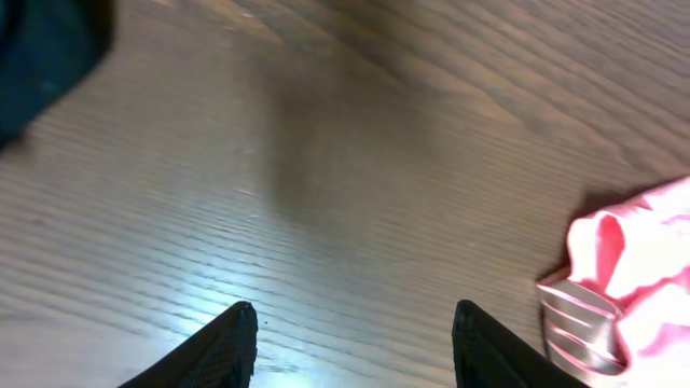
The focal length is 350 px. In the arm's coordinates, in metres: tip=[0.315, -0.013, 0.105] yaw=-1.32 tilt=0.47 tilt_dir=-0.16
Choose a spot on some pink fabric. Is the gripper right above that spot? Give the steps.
Pink fabric: pixel (629, 241)
Where the gripper would land: (308, 245)
Offset right in the image: about 0.211 m
Offset up in the image: about 0.000 m
Image right, in the arm's axes = (cos(yaw), sin(yaw)) = (cos(-1.32), sin(-1.32)) = (0.248, -0.969)
Image up, in the arm's axes = (-sin(yaw), cos(yaw)) = (0.969, 0.248)
Move = offset right * image right + offset up * image up = 0.211 * (0.248, -0.969) + 0.000 * (0.969, 0.248) = (0.052, -0.204) m
Goal = tip + move = (0.315, -0.013) + (0.052, -0.204) = (0.367, -0.217) m
Distance to move = sqrt(0.052^2 + (-0.204)^2) = 0.211 m
Lined up (within 0.02 m)? 0.211 >= 0.02, so no
